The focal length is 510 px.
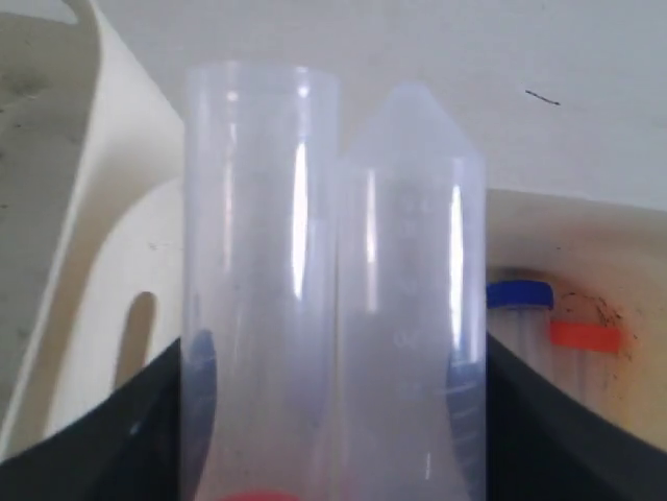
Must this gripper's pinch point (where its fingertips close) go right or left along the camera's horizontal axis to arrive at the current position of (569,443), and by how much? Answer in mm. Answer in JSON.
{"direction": "right", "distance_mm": 34}

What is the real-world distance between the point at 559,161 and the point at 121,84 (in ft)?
0.829

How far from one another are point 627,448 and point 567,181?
0.273 m

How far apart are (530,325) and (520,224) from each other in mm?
114

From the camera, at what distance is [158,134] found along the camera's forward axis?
9.63 inches

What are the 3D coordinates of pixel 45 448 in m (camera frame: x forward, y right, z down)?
(0.069, -0.038, 0.029)

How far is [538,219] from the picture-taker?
7.91 inches

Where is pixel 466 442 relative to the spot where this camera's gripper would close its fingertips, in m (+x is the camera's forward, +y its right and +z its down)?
(-0.022, 0.026, 0.008)

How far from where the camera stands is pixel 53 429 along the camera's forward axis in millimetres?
174

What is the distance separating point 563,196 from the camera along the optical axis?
0.576ft

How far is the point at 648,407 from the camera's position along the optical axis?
0.251 metres

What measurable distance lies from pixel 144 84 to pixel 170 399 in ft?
0.591

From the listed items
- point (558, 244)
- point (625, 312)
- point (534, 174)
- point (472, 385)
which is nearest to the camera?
point (472, 385)

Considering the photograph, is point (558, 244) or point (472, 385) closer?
point (472, 385)

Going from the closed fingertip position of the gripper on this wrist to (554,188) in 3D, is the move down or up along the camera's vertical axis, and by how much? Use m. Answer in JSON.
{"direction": "up", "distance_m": 0.057}

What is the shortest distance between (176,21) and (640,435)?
14.51 inches

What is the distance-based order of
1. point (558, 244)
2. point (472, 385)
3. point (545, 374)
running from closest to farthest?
point (472, 385) < point (558, 244) < point (545, 374)

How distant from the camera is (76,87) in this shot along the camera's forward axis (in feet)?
1.111

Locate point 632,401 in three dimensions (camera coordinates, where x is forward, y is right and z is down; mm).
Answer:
(266, 154, 88)

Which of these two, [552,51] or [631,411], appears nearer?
[631,411]

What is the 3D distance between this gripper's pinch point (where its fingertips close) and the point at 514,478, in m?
0.051

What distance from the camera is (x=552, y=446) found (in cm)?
7.4

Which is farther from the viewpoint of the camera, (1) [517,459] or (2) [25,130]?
(2) [25,130]

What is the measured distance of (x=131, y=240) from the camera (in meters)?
0.193

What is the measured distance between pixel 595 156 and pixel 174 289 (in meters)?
0.259

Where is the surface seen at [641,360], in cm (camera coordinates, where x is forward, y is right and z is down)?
(26.2, 15.6, 6.6)

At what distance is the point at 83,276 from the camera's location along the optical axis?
0.612 ft
